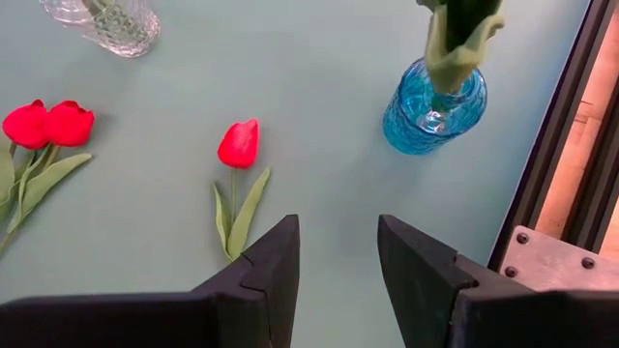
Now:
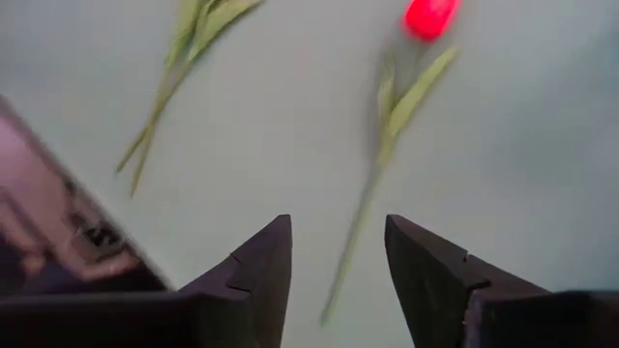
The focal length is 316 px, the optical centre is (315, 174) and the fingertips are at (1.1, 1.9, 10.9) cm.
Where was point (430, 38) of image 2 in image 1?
[246, 167]
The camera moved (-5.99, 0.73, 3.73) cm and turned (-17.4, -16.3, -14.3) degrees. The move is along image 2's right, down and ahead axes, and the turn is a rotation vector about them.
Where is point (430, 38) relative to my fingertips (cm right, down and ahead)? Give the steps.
Match in image 1: (246, 167)
Lens distortion: small
Without the rotation = (246, 167) rotated by (17.4, 16.3, 14.3) degrees = (352, 62)
Disparity in x = 352 - 430 = -78 px
Pixels from centre = 352 - 315 = 37 px
Depth = (focal length * move right - pixels from centre * move ahead) / disparity = (316 * (-5.99) - 37 * 3.73) / (-78) = (-1892.84 - 138.01) / (-78) = -2030.85 / (-78) = 26.0 cm
Right of the camera = (x - centre x) * depth / focal length = (430 - 315) * 26.0 / 316 = 9.5 cm
Down from the camera = (y - centre y) * depth / focal length = (38 - 174) * 26.0 / 316 = -11.2 cm
Offset = (right, down, depth) - fingertips = (9.5, -11.2, 26.0) - (1.1, 1.9, 10.9) = (8.4, -13.1, 15.1) cm
Would closing now pinch that exact spot? no
